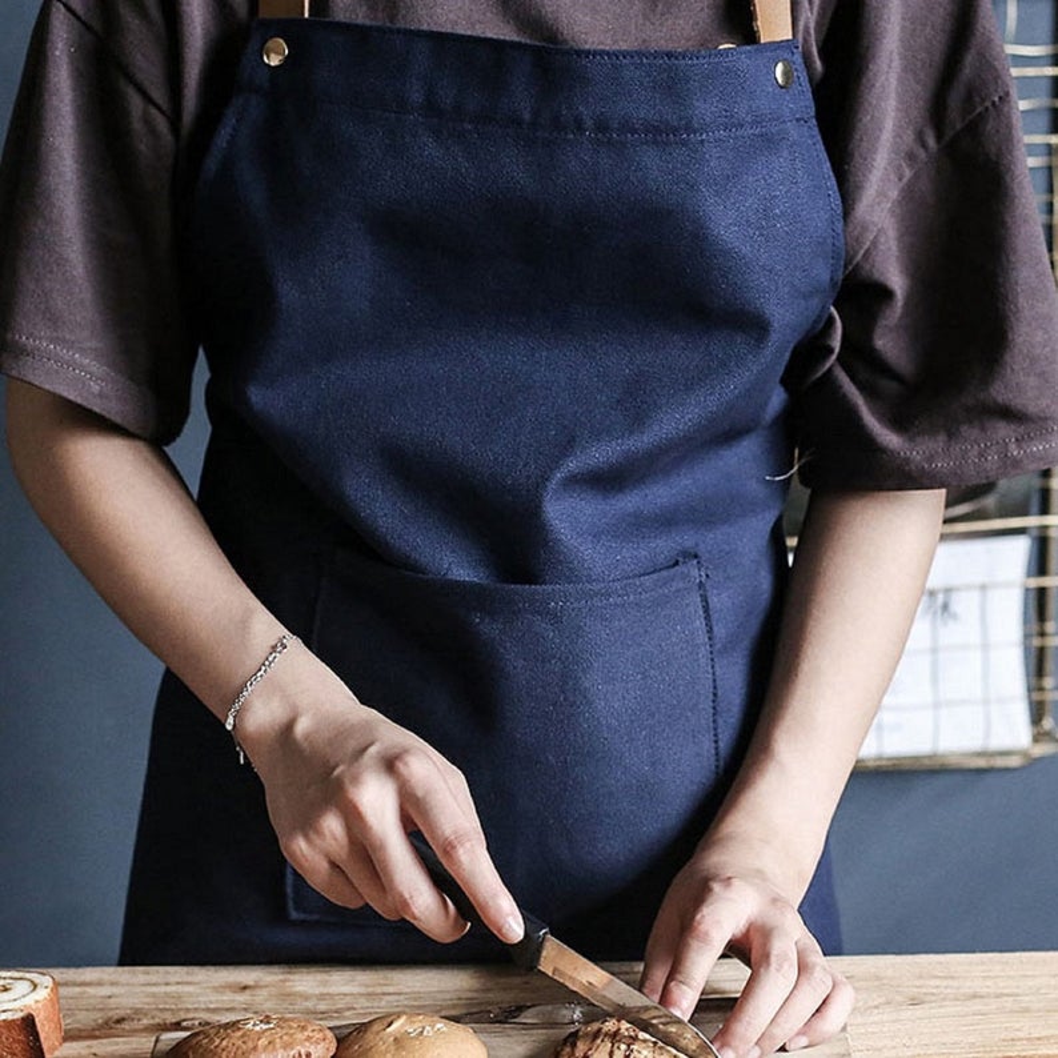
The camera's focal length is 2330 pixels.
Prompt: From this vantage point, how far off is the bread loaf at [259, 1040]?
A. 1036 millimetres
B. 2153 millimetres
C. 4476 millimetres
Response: A. 1036 millimetres

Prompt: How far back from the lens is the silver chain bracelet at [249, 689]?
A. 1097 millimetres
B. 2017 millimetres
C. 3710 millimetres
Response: A. 1097 millimetres

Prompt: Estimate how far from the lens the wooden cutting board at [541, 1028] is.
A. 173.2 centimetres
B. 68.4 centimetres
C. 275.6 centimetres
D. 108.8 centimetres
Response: D. 108.8 centimetres

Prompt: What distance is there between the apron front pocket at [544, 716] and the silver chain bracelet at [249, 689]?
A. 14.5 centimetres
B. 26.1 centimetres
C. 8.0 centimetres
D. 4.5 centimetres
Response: A. 14.5 centimetres

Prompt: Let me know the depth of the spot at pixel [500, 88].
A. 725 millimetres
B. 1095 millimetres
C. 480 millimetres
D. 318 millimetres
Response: B. 1095 millimetres

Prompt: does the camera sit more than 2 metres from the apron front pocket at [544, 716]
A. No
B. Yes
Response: A. No

